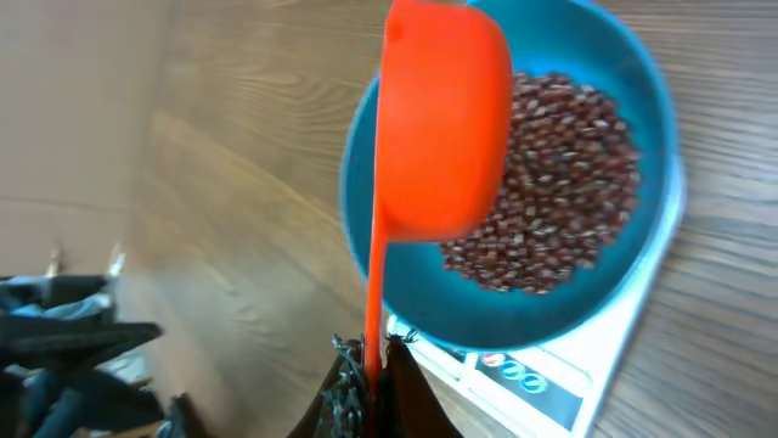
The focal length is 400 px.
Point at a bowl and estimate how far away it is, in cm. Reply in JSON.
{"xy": [614, 49], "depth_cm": 15.9}
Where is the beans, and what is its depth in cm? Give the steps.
Position in the image: (559, 183)
Edges: (509, 291), (596, 91)
Size in the image = √((596 − 509)² + (291 − 91)²) = 218 px
Real size ≈ 11.4 cm
Depth = focal length × real size / size in the image = 400 × 11.4 / 218 = 20.9 cm
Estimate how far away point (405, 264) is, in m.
0.242
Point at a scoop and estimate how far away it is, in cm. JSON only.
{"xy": [444, 134], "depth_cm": 8.4}
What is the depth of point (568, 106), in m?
0.204
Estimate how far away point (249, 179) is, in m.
0.512
